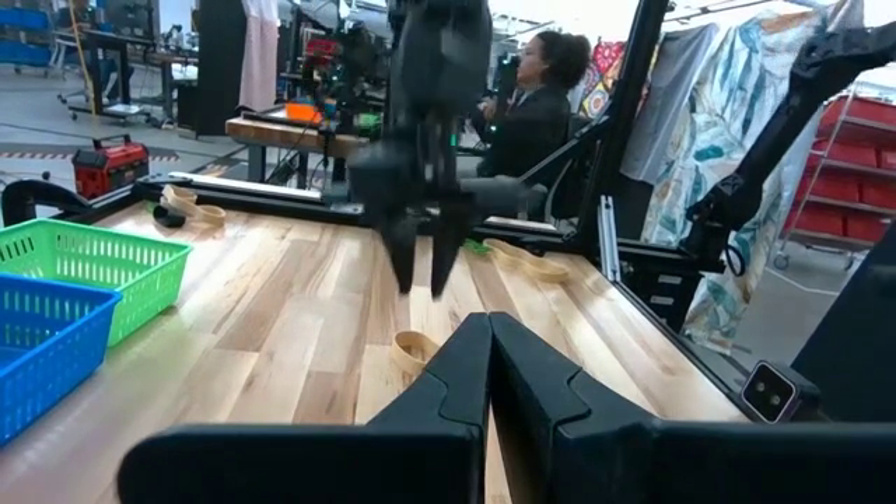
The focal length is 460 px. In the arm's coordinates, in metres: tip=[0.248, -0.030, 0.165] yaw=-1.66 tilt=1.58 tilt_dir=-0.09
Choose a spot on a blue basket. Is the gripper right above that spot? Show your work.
Blue basket: pixel (53, 314)
Where the gripper would land: below the image
Gap right in the image ≈ -0.284 m
Gap up in the image ≈ 0.200 m
Image right, in the arm's axes = (cos(yaw), sin(yaw)) = (cos(-1.66), sin(-1.66)) = (-0.089, -0.996)
Image up, in the arm's axes = (-sin(yaw), cos(yaw)) = (0.996, -0.089)
Move = gap right × image right + gap up × image up = -0.284 × (-0.089, -0.996) + 0.200 × (0.996, -0.089) = (0.224, 0.265) m
Target = tip + move = (0.248, -0.030) + (0.224, 0.265) = (0.472, 0.235) m
Length of the move = √(0.224² + 0.265²) = 0.347 m
Lined up (within 0.02 m)? 0.347 ≥ 0.02, so no
